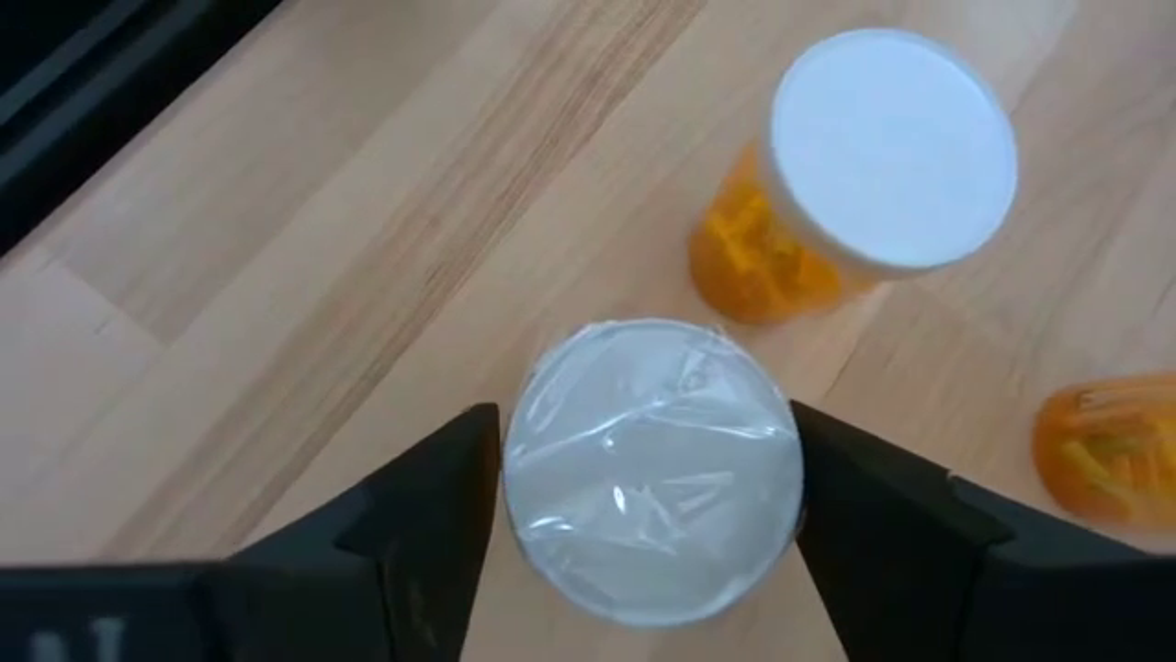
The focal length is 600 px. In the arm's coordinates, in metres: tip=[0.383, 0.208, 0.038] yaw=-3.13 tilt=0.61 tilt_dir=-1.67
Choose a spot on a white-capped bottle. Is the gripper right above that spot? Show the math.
White-capped bottle: at (655, 467)
Where the gripper would land: (642, 433)
Offset right in the image ≈ -0.001 m
Offset up in the image ≈ -0.007 m
Image right, in the arm's axes = (cos(yaw), sin(yaw)) = (cos(-3.13), sin(-3.13)) = (-1.000, -0.012)
Image up, in the arm's axes = (-sin(yaw), cos(yaw)) = (0.012, -1.000)
Move = offset right × image right + offset up × image up = -0.001 × (-1.000, -0.012) + (-0.007) × (0.012, -1.000) = (0.001, 0.007) m
Target = tip + move = (0.383, 0.208) + (0.001, 0.007) = (0.384, 0.215) m
Length of the move = √(0.001² + 0.007²) = 0.007 m
Lined up (within 0.02 m)? 0.007 < 0.02, so yes
